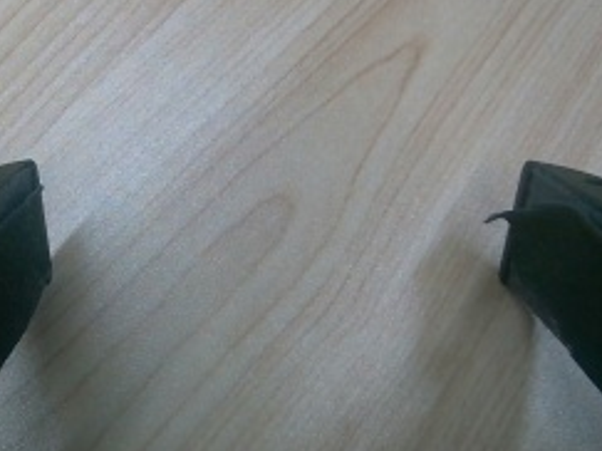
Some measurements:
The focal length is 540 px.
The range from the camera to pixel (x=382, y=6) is 12.7 cm.
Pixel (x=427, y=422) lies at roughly 9.4 cm from the camera.
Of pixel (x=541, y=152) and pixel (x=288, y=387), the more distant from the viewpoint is pixel (x=541, y=152).
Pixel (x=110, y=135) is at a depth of 10.6 cm.
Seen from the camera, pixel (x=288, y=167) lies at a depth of 10.8 cm.
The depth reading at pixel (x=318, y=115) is 11.4 cm.
